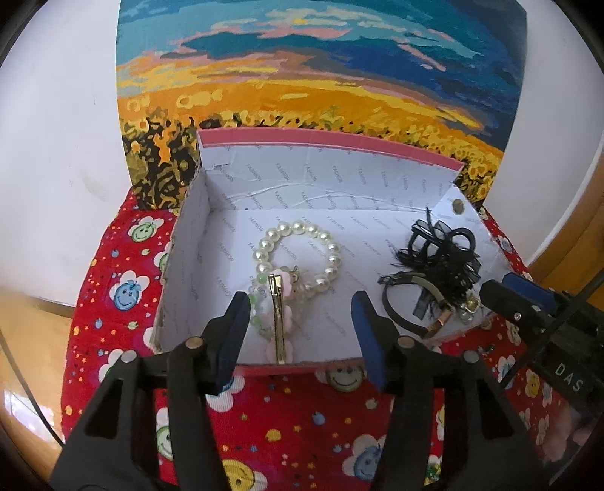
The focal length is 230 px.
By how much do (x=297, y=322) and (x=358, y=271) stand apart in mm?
70

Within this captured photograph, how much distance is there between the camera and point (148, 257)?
178 millimetres

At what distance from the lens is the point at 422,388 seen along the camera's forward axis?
0.05 meters

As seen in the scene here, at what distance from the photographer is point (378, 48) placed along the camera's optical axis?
0.477 feet

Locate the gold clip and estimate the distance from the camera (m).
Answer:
[278, 325], 0.139 m

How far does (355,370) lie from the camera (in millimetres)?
137

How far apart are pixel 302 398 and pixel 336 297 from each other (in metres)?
0.08

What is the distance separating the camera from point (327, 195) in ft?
0.78

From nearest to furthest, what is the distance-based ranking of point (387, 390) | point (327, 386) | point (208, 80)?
1. point (387, 390)
2. point (327, 386)
3. point (208, 80)

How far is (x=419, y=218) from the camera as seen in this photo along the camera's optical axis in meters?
0.26

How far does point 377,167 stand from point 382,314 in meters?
0.14

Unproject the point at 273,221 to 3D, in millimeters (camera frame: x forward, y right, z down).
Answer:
(224, -24, -19)

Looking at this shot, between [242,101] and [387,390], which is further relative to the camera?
[242,101]

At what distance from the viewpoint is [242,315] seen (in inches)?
4.07

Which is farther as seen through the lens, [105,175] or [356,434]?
[105,175]

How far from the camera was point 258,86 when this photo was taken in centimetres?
16.2

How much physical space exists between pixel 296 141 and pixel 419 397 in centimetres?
18.9

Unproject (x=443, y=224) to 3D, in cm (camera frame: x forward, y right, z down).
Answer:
(19.6, 14.3, -1.7)
